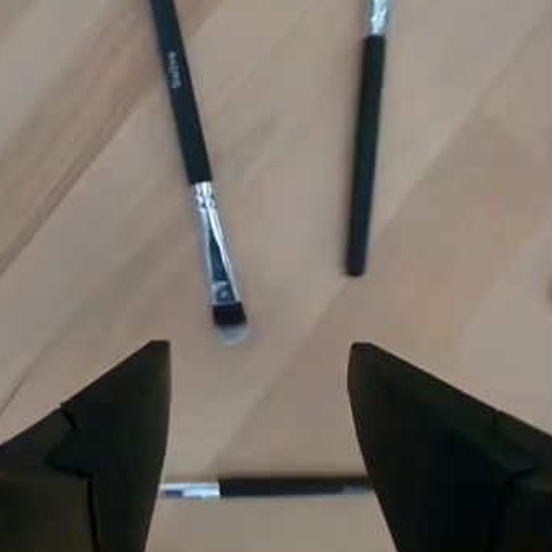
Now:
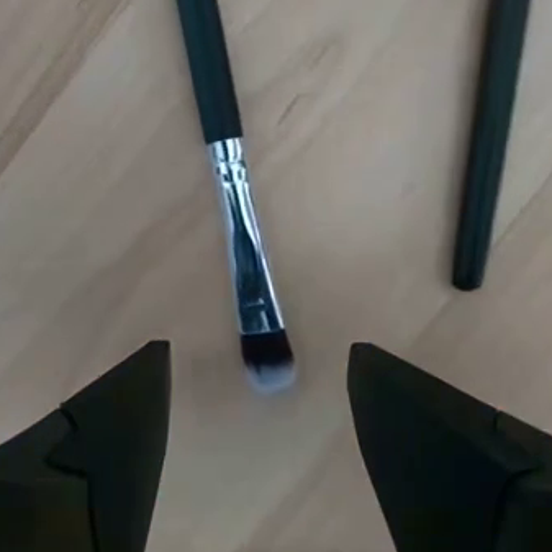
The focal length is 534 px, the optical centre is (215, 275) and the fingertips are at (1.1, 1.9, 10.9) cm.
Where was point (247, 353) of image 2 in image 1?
[216, 318]
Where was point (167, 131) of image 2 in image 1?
[164, 178]
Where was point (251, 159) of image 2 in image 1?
[217, 195]
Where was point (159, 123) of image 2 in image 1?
[159, 172]
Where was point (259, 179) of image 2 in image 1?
[222, 208]
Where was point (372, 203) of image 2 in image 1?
[293, 223]
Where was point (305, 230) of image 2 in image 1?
[250, 241]
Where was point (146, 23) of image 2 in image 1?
[151, 111]
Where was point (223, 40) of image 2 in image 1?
[198, 116]
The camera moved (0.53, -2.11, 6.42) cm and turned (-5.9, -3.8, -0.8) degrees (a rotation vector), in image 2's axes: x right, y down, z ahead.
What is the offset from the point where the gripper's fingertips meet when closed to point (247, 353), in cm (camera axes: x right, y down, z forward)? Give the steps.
Same point in image 1: (216, 318)
Lens distortion: small
With the camera's turn undone = (216, 318) rotated by (5.9, 3.8, 0.8) degrees = (251, 263)
Parallax in y = 263 − 353 = -90 px
Pixels from centre = 263 − 275 = -12 px
Depth = (focal length × move down − pixels from centre × move ahead) / parallax = (534 × (-2.11) − (-12) × 6.42) / (-90) = (-1126.74 − (-77.04)) / (-90) = -1049.7 / (-90) = 11.7 cm
Right of the camera = (x − centre x) × depth / focal length = (247 − 215) × 11.7 / 534 = 0.7 cm
Down from the camera = (y − centre y) × depth / focal length = (353 − 275) × 11.7 / 534 = 1.7 cm
From the fingertips = (right, down, depth) − fingertips = (0.7, 1.7, 11.7) − (1.1, 1.9, 10.9) = (-0.4, -0.2, 0.8) cm
Between the fingers? maybe
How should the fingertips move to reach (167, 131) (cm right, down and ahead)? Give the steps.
Same point in image 1: (164, 178)
Lens distortion: small
With the camera's turn undone = (164, 178) rotated by (5.9, 3.8, 0.8) degrees = (201, 120)
Parallax in x = 201 − 167 = 34 px
Pixels from centre = 201 − 215 = -14 px
Depth = (focal length × move right − pixels from centre × move ahead) / parallax = (534 × 0.53 − (-14) × 6.42) / 34 = (283.02 − (-89.88)) / 34 = 372.9 / 34 = 11.0 cm
Right of the camera = (x − centre x) × depth / focal length = (167 − 215) × 11.0 / 534 = -1.0 cm
Down from the camera = (y − centre y) × depth / focal length = (131 − 275) × 11.0 / 534 = -3.0 cm
From the fingertips = (right, down, depth) − fingertips = (-1.0, -3.0, 11.0) − (1.1, 1.9, 10.9) = (-2.1, -4.9, 0.1) cm
Between the fingers? no
